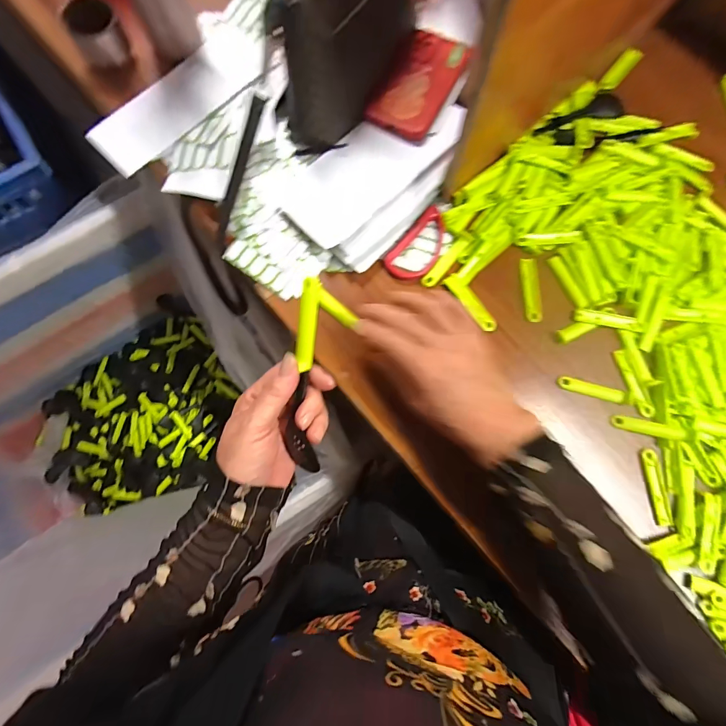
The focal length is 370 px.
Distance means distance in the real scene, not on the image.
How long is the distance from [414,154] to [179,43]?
33.2cm

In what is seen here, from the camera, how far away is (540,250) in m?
0.432

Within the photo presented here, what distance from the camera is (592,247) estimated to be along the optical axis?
16.76 inches

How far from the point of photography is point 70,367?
3.172ft

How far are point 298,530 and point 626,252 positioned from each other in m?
0.580

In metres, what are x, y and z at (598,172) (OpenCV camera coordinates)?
(0.283, -0.228, 0.445)

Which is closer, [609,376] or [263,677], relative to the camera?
[263,677]

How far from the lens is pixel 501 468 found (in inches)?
11.81

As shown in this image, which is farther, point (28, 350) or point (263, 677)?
point (28, 350)

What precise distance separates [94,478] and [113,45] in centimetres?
96.4

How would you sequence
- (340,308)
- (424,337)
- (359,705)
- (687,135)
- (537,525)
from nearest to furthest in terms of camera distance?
(359,705) → (537,525) → (424,337) → (340,308) → (687,135)

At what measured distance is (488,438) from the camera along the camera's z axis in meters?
0.306

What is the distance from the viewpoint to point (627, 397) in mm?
399

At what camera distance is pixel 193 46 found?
47.3 cm

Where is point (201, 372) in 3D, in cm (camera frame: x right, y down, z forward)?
(-42.1, 2.5, 96.7)

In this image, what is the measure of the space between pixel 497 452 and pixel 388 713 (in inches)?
7.22

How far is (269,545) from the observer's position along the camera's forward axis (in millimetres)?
556

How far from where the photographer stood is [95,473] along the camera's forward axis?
98.0cm

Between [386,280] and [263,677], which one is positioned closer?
[263,677]

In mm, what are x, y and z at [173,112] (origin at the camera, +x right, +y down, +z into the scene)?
(-230, -304, 449)

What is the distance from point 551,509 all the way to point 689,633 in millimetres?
103

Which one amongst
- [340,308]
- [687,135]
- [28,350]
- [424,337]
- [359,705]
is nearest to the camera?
[359,705]

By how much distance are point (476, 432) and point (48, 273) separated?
2.706ft
